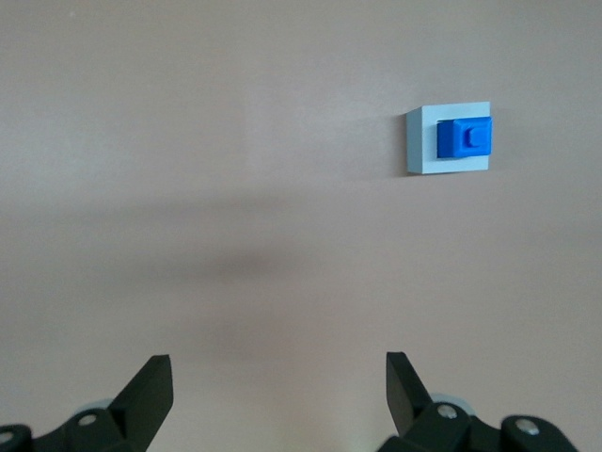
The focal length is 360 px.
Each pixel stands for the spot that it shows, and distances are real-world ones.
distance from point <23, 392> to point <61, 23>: 25.0 inches
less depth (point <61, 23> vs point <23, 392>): point <61, 23>
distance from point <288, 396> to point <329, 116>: 19.3 inches
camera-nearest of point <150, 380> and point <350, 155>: point <150, 380>
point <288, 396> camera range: 25.5 inches
